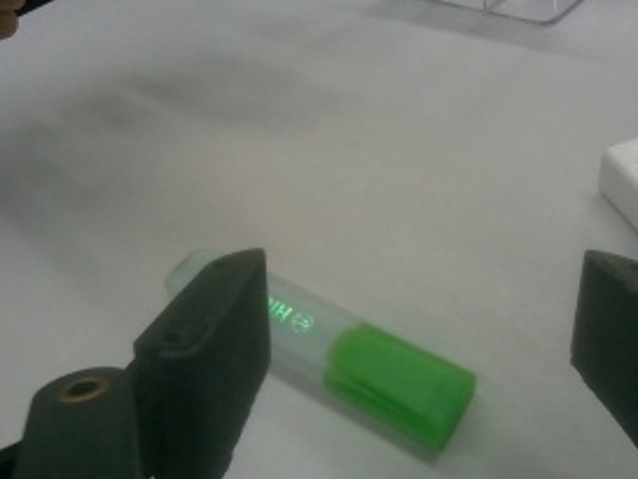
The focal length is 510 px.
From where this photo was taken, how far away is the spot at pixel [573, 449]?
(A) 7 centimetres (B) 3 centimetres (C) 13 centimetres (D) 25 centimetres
C
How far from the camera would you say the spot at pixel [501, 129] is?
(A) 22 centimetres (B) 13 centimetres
A
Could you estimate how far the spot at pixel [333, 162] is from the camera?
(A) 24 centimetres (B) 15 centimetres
A
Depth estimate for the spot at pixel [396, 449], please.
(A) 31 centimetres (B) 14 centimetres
B
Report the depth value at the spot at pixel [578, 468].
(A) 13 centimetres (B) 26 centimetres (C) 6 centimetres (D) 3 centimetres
A
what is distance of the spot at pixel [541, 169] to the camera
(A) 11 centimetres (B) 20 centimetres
B
